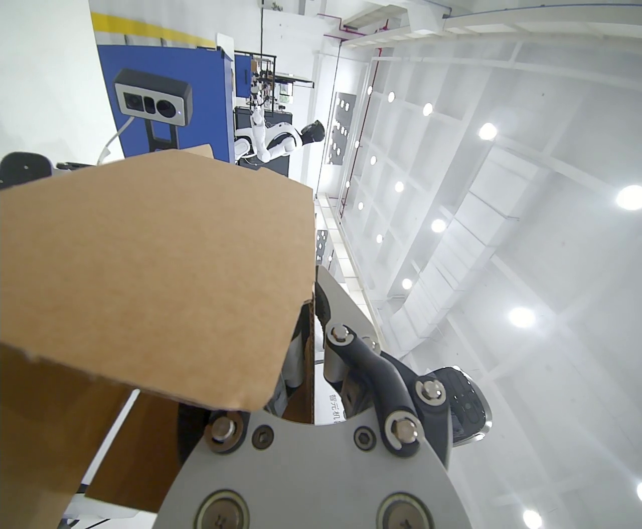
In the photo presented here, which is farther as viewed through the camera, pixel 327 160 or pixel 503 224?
pixel 327 160

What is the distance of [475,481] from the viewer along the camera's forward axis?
3692 mm

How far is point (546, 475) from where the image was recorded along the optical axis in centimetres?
281.4

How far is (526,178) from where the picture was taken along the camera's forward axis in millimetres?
3431

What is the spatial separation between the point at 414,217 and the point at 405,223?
0.313m

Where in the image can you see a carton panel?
(150,281)

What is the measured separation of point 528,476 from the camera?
301.3cm

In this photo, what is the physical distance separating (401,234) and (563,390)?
4301 mm

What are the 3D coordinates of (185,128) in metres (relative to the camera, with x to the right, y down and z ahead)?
(-0.684, -0.772, 1.255)

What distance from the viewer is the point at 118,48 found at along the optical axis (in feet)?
3.324

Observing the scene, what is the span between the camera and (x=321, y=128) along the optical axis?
2.330 meters

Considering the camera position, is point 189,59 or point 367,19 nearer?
point 189,59

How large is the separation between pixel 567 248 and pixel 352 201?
6.141m

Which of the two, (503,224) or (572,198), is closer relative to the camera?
(572,198)

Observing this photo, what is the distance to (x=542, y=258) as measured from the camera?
129.91 inches

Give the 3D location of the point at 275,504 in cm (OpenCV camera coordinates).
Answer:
(-0.7, 4.6, 4.5)

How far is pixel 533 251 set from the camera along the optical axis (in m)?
3.414

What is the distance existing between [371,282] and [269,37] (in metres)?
7.152
